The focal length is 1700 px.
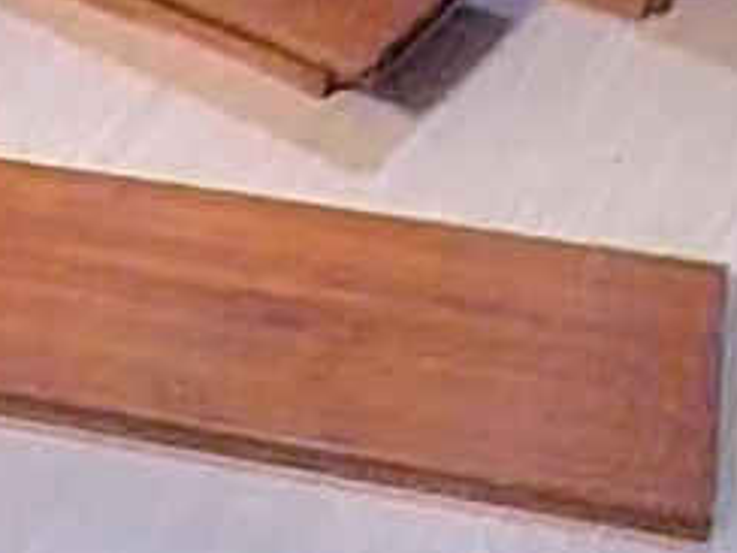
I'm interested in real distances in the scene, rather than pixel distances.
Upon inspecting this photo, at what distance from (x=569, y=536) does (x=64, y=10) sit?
391 millimetres

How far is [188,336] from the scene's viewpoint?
68.2 centimetres

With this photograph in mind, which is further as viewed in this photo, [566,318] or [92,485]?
[566,318]

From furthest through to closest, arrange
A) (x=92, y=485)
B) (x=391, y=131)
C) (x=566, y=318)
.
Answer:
(x=391, y=131)
(x=566, y=318)
(x=92, y=485)

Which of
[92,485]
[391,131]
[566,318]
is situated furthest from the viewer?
[391,131]

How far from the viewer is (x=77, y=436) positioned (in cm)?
65.2

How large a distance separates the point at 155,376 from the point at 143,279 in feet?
0.16

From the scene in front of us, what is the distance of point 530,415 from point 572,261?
82mm

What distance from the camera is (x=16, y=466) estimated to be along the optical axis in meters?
0.64

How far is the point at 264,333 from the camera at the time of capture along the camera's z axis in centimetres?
68.5

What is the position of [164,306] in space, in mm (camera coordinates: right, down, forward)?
(-82, 12, 687)

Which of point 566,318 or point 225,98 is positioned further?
point 225,98

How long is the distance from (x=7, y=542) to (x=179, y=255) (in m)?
0.15

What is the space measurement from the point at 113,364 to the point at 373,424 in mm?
106

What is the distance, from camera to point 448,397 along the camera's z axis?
66.6 centimetres

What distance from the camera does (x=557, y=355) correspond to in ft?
2.25

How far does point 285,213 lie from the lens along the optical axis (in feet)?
2.39

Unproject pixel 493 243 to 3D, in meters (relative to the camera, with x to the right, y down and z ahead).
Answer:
(0.050, -0.013, 0.721)

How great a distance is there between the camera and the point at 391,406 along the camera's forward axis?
0.66 metres

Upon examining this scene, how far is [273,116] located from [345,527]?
249 mm

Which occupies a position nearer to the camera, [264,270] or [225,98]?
[264,270]

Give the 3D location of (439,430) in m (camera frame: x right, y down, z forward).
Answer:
(0.026, 0.059, 0.657)

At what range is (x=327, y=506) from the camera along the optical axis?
63.6cm
